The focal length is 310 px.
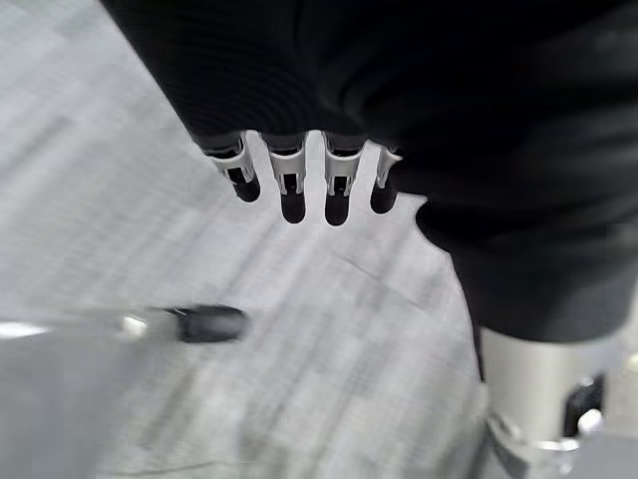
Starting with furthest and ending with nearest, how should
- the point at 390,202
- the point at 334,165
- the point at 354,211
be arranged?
1. the point at 354,211
2. the point at 390,202
3. the point at 334,165

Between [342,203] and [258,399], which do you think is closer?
[342,203]

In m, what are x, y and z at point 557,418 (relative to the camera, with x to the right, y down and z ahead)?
(0.053, 0.037, 0.071)

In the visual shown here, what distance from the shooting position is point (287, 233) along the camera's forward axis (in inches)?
21.83

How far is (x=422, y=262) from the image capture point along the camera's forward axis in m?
0.607

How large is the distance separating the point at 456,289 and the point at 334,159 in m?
0.544

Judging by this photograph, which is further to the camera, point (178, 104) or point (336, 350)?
point (336, 350)

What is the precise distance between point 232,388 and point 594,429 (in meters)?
0.493

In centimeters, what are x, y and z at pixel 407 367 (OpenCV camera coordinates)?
(14.4, 19.7, 55.8)

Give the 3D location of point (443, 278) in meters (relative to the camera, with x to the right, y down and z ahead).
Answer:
(0.228, 0.042, 0.612)

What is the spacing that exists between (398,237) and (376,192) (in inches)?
17.21

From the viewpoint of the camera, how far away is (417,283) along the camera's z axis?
0.596 meters

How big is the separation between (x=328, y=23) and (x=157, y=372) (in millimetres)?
531

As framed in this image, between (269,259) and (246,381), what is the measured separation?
0.200m

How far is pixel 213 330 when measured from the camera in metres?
0.486

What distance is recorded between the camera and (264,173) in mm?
559

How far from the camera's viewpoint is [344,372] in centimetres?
53.3

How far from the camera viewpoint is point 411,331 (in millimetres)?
574

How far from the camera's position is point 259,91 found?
0.070 meters

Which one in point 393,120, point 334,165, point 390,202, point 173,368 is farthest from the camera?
point 173,368

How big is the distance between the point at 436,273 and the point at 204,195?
45.0 centimetres

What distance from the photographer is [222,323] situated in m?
0.493

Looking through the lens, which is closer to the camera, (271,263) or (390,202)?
(390,202)
